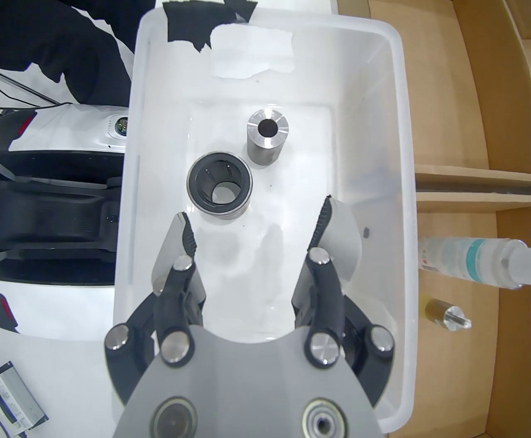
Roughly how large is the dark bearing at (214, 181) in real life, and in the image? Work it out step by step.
True size ≈ 5.1 cm
Opposite edges: (188, 172), (250, 195)
Size in the image = √((250 - 188)² + (195 - 172)²) = 66 px
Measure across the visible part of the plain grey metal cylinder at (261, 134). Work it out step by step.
True size ≈ 3.6 cm
Opposite edges: (247, 128), (283, 144)
Size in the image = √((283 - 247)² + (144 - 128)²) = 39 px
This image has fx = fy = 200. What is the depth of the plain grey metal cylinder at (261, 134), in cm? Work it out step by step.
Depth = focal length · true size / size in the image = 200 · 3.6 / 39 = 18.5 cm
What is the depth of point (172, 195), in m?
0.213
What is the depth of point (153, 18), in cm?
13.3
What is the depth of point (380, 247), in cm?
15.2
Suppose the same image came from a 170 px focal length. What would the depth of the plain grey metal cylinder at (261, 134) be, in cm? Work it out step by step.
Depth = focal length · true size / size in the image = 170 · 3.6 / 39 = 15.7 cm
